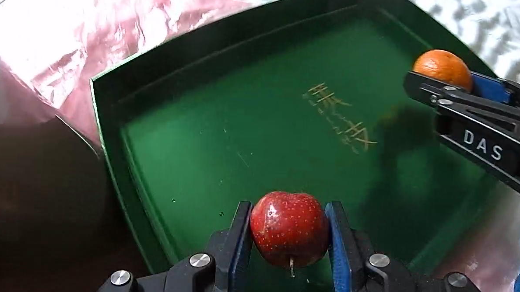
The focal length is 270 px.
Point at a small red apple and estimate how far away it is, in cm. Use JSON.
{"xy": [289, 225], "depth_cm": 9.3}
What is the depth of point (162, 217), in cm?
14.5
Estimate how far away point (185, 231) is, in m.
0.143
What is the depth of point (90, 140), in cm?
13.5
